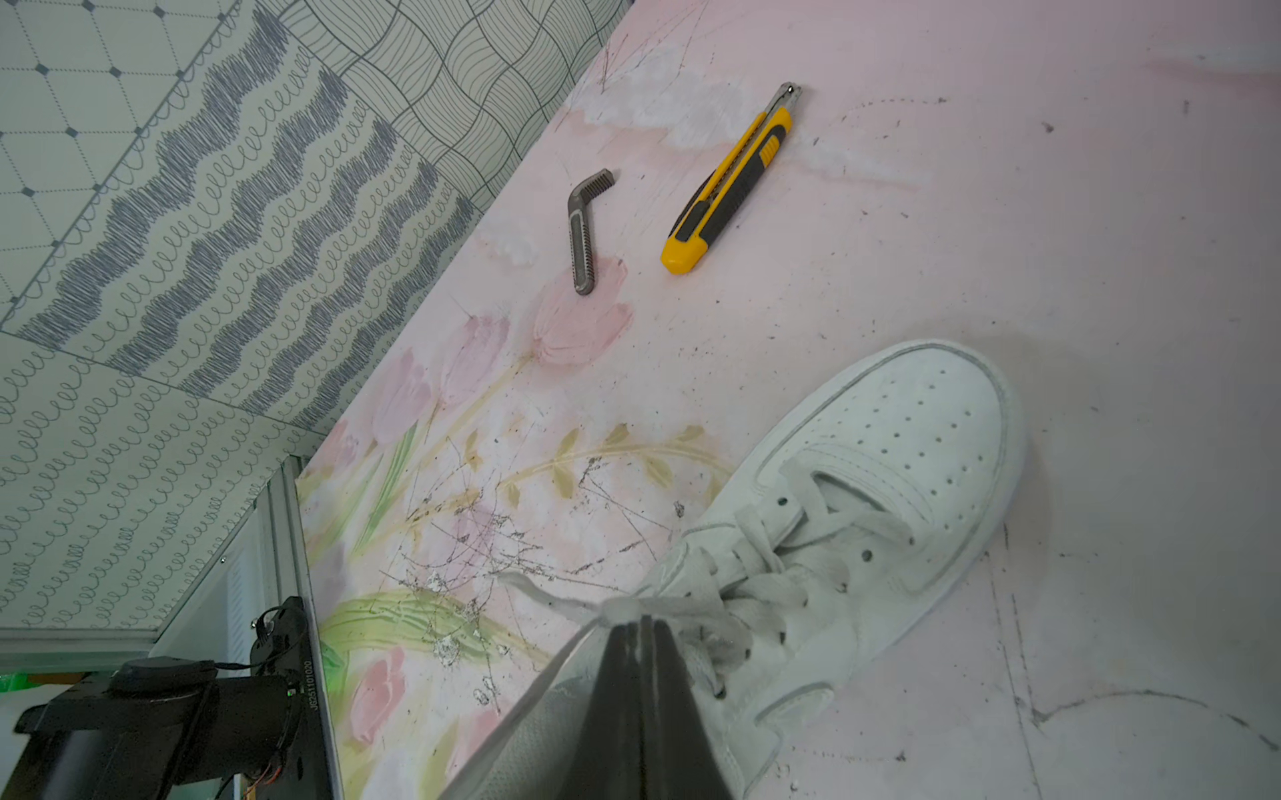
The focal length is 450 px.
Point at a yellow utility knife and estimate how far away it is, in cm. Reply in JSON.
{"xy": [718, 198], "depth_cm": 32.5}
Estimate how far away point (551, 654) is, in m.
0.284
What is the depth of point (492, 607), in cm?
32.2
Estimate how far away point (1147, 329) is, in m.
0.190
